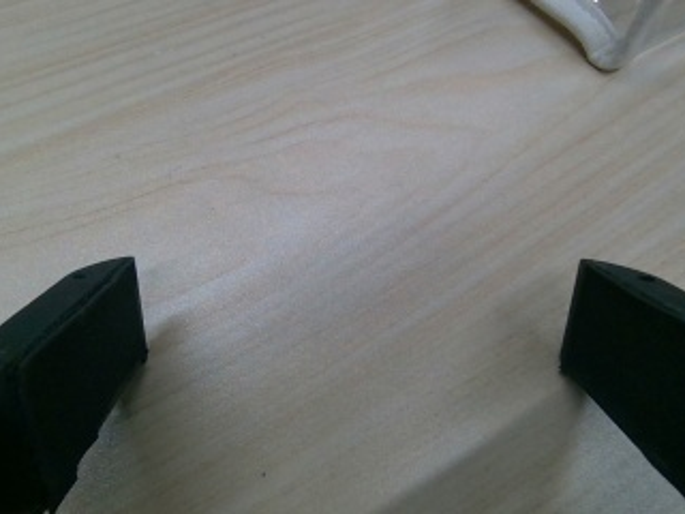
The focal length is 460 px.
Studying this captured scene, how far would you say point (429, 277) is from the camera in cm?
10.6

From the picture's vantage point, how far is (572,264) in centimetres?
11.1

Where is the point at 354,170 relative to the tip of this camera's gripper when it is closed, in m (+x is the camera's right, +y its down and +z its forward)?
(0.000, -0.028, 0.006)

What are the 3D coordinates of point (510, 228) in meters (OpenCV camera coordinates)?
(0.040, -0.007, 0.114)

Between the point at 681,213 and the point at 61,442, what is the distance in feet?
0.459

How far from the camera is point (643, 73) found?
141 millimetres

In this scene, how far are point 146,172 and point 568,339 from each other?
0.340 ft

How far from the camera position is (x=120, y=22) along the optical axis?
0.139 meters

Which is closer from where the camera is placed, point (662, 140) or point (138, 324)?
point (138, 324)

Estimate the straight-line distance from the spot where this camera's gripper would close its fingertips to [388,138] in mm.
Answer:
41

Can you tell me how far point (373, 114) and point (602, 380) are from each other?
84mm

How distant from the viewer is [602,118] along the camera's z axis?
13.2cm

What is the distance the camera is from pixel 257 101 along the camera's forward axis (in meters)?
0.127

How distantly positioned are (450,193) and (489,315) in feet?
0.106

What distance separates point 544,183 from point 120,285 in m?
0.102

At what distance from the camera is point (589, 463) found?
91mm

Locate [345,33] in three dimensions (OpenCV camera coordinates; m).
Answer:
(0.001, -0.069, 0.142)

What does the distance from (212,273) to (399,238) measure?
4.4cm

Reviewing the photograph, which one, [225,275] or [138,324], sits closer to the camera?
[138,324]

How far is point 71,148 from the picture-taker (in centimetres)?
11.6

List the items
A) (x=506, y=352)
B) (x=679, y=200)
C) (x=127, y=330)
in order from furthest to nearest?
(x=679, y=200) > (x=506, y=352) > (x=127, y=330)

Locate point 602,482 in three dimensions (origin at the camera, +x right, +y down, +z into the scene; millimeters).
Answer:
(48, 42, 90)

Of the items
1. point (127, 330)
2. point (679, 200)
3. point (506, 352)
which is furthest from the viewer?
point (679, 200)

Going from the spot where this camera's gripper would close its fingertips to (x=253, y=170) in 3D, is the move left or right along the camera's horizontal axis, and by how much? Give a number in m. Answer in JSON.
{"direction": "left", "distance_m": 0.025}

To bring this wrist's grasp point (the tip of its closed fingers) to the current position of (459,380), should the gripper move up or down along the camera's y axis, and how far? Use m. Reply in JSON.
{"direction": "down", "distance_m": 0.019}

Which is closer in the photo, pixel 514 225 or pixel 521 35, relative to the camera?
pixel 514 225

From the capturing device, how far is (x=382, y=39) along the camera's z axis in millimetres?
142
